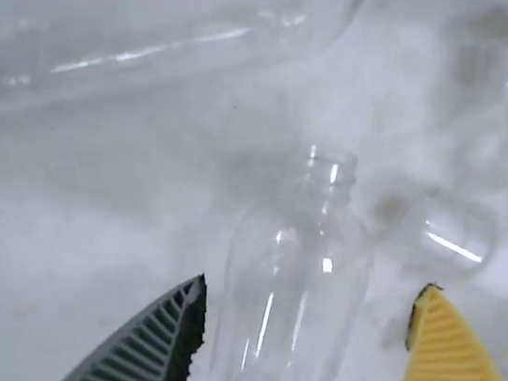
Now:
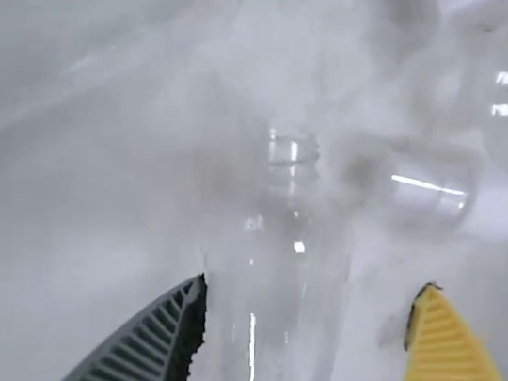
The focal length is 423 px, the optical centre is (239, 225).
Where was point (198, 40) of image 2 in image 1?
[273, 56]
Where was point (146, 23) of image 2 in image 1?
[229, 29]
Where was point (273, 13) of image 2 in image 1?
[349, 47]
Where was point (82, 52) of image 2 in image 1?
[161, 41]
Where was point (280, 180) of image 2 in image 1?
[314, 198]
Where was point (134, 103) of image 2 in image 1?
[198, 100]
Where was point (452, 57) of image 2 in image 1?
[499, 124]
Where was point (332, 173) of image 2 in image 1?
[366, 205]
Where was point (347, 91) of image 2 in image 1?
[398, 133]
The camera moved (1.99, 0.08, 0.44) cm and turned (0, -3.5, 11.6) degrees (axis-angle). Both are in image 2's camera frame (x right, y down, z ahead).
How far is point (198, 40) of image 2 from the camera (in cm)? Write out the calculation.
In image 1: (273, 56)
Lens distortion: small
Without the rotation = (273, 56) rotated by (0, 3.5, -11.6) degrees = (264, 49)
Parallax in x = 264 - 198 = 66 px
Pixels from centre = 264 - 239 = 25 px
Depth = (focal length · move right - pixels from centre · move ahead) / parallax = (423 · 1.99 - 25 · 0.44) / 66 = (841.77 - 11) / 66 = 830.77 / 66 = 12.6 cm
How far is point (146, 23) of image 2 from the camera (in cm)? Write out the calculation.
In image 1: (229, 29)
Lens distortion: small
Without the rotation = (229, 29) rotated by (0, 3.5, -11.6) degrees = (216, 33)
Parallax in x = 216 - 146 = 70 px
Pixels from centre = 216 - 239 = -23 px
Depth = (focal length · move right - pixels from centre · move ahead) / parallax = (423 · 1.99 - (-23) · 0.44) / 70 = (841.77 - (-10.12)) / 70 = 851.89 / 70 = 12.2 cm
